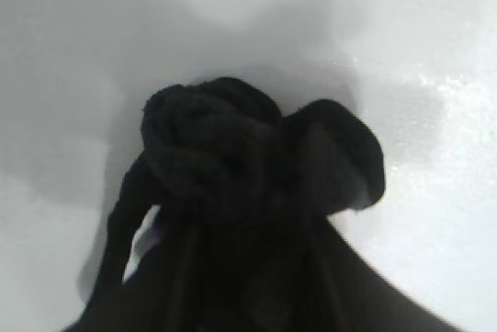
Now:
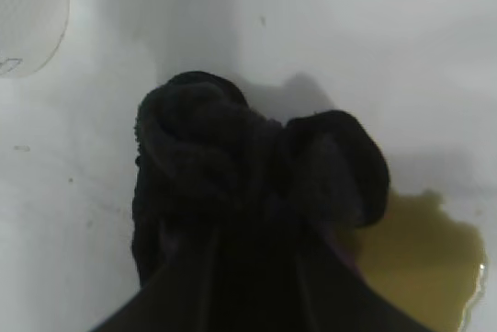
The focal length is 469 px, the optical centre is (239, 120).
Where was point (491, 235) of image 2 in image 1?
out of view
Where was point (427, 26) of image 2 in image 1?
out of view
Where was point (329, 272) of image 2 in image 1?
on the gripper
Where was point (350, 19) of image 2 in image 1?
out of view
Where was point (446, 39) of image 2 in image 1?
out of view
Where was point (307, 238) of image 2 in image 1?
on the gripper
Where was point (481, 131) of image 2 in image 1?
out of view
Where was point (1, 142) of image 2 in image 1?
out of view
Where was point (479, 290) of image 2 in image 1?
out of view
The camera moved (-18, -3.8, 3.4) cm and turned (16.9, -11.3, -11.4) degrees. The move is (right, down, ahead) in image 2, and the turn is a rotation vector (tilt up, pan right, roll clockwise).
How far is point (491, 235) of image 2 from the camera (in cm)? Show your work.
Same point in image 1: out of view, so can't triangulate
Estimated depth ≈ 14.2 cm
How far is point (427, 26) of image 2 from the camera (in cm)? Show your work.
Same point in image 1: out of view, so can't triangulate
Estimated depth ≈ 15.1 cm
